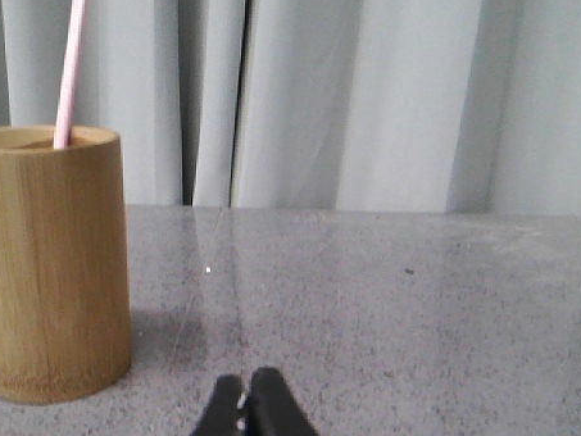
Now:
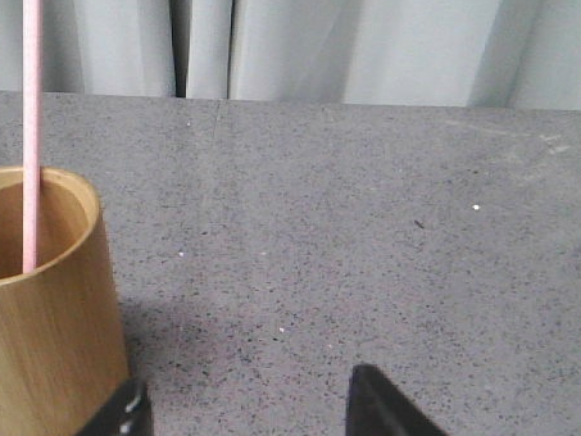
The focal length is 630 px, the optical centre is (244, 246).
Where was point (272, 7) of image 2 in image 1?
[268, 123]
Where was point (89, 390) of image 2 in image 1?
[93, 306]
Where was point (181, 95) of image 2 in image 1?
[188, 204]
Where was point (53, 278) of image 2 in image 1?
[76, 162]
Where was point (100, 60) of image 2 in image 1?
hidden
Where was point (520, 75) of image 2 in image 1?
[490, 192]
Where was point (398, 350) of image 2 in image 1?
[395, 341]
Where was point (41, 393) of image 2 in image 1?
[49, 291]
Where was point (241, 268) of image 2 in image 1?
[241, 293]
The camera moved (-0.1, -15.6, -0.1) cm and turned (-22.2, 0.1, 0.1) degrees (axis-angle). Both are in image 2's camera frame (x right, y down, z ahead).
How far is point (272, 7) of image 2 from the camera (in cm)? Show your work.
Match in image 1: (268, 123)
Lens distortion: small
Corrected for the turn = (268, 123) rotated by (22.2, -0.1, -0.1) degrees = (270, -167)
Disparity in y = -167 - 7 = -174 px
Pixels from centre = -167 - 246 = -413 px
Depth = (focal length · move down - pixels from centre · move ahead) / disparity = (630 · (-15.6) - (-413) · (-0.1)) / (-174) = (-9828 - 41.3) / (-174) = -9869.3 / (-174) = 56.7 cm
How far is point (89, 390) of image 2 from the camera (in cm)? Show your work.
Match in image 1: (93, 306)
Lens distortion: small
Corrected for the turn = (93, 306) rotated by (22.2, -0.1, -0.1) degrees = (86, 57)
Disparity in y = 57 - 390 = -333 px
Pixels from centre = 57 - 246 = -189 px
Depth = (focal length · move down - pixels from centre · move ahead) / disparity = (630 · (-15.6) - (-189) · (-0.1)) / (-333) = (-9828 - 18.9) / (-333) = -9846.9 / (-333) = 29.6 cm
